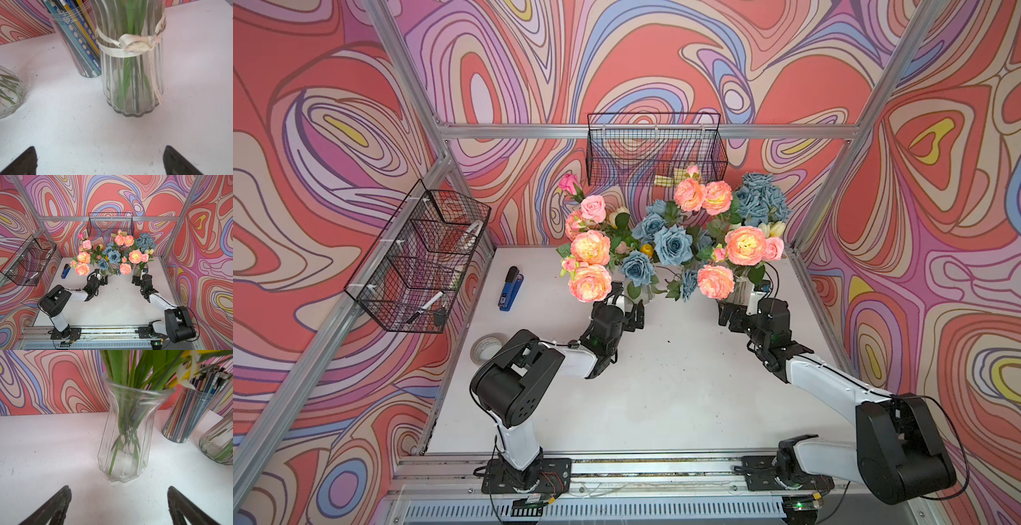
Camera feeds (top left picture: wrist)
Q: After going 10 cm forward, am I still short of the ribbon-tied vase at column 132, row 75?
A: no
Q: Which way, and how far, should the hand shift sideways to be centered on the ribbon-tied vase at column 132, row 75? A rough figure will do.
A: 4 cm right
